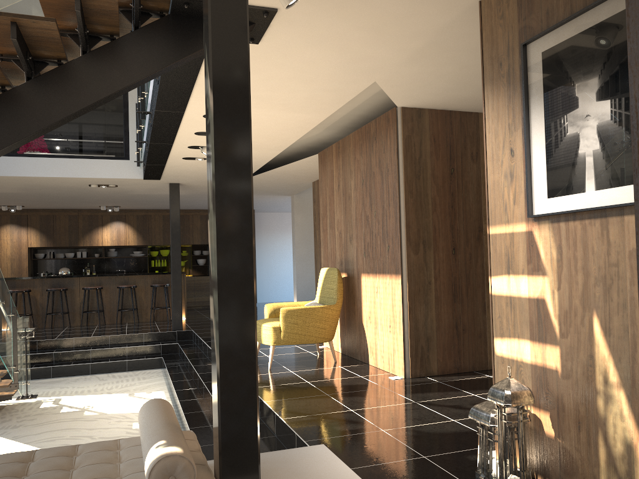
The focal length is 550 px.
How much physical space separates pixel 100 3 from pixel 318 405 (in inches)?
128

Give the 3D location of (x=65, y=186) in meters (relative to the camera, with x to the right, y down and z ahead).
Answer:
(-4.69, -1.12, 10.23)

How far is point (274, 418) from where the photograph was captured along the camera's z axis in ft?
14.3

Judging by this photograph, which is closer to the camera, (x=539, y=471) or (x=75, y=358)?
(x=539, y=471)

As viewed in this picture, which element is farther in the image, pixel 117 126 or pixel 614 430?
pixel 117 126

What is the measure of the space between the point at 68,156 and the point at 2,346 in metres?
4.03

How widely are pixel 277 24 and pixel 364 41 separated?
2.18ft

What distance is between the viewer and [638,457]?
7.59ft

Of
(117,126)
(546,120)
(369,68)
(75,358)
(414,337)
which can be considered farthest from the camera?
(117,126)

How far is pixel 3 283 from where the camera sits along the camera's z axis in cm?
641

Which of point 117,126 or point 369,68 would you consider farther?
point 117,126

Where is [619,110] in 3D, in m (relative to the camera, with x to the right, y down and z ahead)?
(1.27, -0.58, 2.34)

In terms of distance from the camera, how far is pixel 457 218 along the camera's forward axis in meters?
5.68

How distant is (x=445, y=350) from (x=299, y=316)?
163cm

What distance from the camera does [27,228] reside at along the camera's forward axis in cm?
1372

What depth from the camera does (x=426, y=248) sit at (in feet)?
18.2

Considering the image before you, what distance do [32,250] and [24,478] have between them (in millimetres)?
13418

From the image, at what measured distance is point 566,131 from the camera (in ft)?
8.59

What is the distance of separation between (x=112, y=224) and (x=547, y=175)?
43.7 ft

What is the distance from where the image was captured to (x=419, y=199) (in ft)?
18.2

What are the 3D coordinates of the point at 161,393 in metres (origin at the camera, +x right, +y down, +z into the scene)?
(-2.14, 1.98, 7.50)

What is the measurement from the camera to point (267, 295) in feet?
54.3

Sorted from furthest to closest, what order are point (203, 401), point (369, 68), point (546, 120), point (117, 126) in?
point (117, 126) → point (203, 401) → point (369, 68) → point (546, 120)
